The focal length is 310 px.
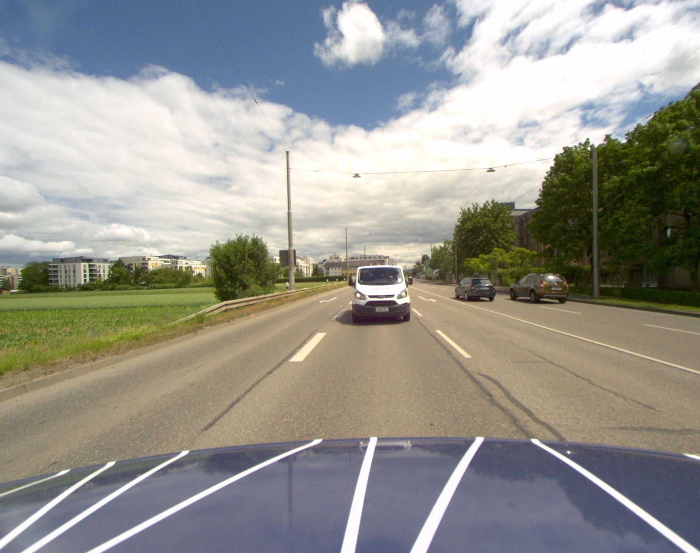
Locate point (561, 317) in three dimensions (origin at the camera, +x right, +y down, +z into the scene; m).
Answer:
(8.07, 1.57, 11.33)

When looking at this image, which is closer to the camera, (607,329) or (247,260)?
(607,329)

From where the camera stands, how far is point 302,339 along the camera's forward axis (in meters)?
8.64

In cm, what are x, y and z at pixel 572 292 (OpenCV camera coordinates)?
(1111, 77, 1475)

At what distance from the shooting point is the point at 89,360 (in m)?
6.23

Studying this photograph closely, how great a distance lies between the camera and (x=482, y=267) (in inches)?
1788

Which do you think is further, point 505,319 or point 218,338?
point 505,319

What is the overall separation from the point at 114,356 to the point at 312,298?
16906 mm

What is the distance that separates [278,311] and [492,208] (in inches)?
1931

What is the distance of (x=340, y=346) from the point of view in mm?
7700

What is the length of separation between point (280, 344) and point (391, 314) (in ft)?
11.6

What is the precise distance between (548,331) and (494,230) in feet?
154

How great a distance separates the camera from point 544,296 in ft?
50.7

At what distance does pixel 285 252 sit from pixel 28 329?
53.5ft

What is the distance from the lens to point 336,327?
10535 mm

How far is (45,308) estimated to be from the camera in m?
37.1

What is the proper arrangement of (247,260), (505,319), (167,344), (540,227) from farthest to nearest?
1. (540,227)
2. (247,260)
3. (505,319)
4. (167,344)

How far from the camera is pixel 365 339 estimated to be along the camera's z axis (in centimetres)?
845

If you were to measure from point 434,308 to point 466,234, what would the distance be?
45.4 m

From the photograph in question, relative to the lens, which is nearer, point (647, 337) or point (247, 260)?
point (647, 337)

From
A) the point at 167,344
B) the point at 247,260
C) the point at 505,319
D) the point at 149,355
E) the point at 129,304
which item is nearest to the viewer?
the point at 149,355

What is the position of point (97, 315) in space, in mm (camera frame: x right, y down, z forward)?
(-21129, 3316, 28261)

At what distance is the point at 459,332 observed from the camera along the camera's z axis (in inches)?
351
